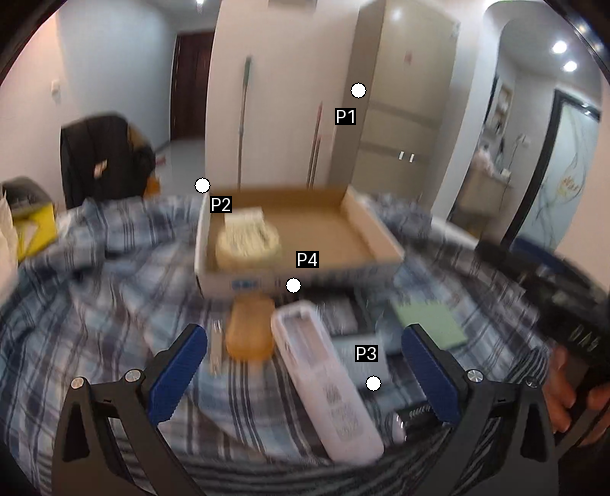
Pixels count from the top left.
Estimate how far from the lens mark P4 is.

24.3 cm

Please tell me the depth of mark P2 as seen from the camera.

207.0 cm

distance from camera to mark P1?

110.7 cm

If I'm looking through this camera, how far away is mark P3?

16.8 cm

